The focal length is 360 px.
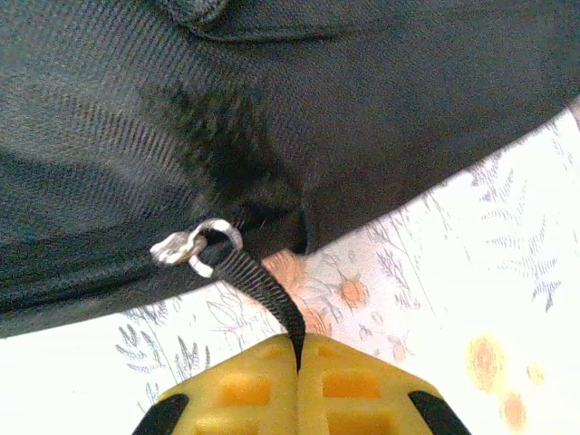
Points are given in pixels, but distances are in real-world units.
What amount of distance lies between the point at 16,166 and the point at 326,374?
139 mm

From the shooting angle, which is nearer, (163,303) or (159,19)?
(159,19)

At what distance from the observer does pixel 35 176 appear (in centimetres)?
13.7

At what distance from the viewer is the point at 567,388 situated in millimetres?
278

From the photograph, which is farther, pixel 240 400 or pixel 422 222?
pixel 422 222

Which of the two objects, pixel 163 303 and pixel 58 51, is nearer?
pixel 58 51

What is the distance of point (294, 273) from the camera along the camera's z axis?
0.194 meters

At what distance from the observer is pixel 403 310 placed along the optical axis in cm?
22.2

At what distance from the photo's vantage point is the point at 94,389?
14.3 cm

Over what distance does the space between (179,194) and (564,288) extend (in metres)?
0.331

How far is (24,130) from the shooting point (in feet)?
0.426

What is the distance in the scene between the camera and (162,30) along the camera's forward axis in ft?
0.440

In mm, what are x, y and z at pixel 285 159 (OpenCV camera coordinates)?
(-4, -28, 171)

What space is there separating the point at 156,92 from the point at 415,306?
0.628 feet

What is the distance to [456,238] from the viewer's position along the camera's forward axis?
0.843ft

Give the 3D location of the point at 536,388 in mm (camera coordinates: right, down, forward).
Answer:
(182, 128, 262)

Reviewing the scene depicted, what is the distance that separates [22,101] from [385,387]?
14.9 cm
